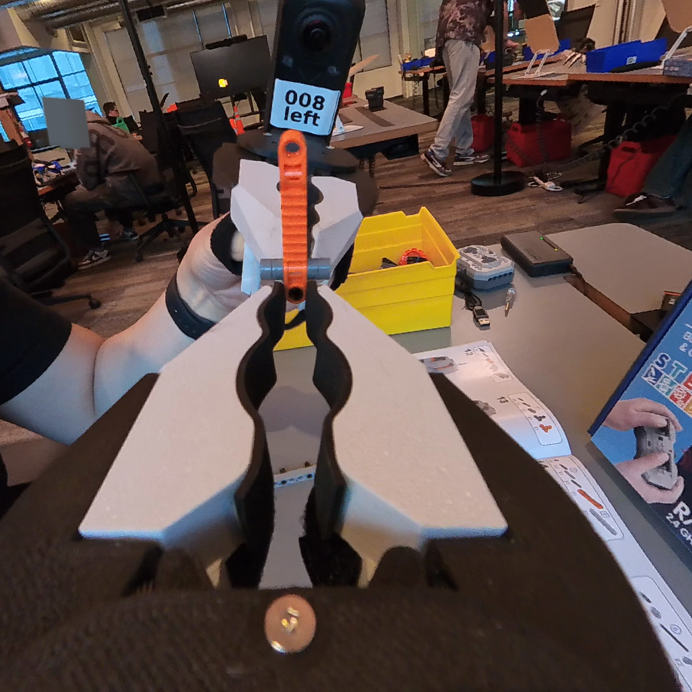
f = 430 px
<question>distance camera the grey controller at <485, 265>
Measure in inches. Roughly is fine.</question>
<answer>Roughly 25 in.</answer>
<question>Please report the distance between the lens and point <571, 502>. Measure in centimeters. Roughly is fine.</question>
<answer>Roughly 7 cm.</answer>
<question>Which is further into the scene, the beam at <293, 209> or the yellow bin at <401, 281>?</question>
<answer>The yellow bin.</answer>
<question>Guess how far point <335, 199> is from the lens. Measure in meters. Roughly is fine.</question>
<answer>Roughly 0.21 m.</answer>
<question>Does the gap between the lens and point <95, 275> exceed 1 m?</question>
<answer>Yes.</answer>
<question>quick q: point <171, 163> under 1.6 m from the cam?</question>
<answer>No.</answer>
